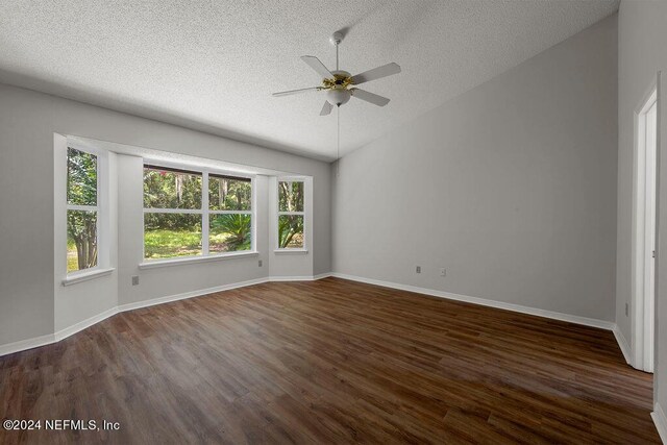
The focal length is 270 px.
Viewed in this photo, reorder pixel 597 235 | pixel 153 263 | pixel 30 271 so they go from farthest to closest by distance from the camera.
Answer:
pixel 153 263 → pixel 597 235 → pixel 30 271

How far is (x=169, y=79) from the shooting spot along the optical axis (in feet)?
9.04

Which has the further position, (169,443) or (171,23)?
(171,23)

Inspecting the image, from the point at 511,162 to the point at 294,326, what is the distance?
3.59m

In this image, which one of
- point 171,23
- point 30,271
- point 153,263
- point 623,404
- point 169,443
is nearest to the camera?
point 169,443

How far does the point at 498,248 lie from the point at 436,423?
2898 mm

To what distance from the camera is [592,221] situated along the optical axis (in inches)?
123

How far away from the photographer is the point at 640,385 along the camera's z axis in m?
1.99

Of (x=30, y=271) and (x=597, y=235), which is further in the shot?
(x=597, y=235)

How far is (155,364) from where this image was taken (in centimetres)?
229

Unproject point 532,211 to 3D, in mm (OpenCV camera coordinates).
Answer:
(2616, -151, 3523)

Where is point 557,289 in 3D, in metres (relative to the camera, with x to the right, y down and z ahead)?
(2.79, 0.83, 3.33)

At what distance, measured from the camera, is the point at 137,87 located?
2773 mm

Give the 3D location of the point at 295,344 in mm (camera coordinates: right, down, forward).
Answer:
(-378, 1213, 2660)

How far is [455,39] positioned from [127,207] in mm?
4663

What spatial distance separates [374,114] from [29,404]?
464 centimetres

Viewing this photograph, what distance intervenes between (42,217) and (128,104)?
147 centimetres

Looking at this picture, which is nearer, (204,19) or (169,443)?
(169,443)

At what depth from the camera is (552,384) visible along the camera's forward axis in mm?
2006

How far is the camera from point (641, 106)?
2076 millimetres

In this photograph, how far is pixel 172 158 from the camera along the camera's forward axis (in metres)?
3.96

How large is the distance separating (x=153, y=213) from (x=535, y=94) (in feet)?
18.5

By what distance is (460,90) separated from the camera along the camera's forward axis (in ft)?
13.0
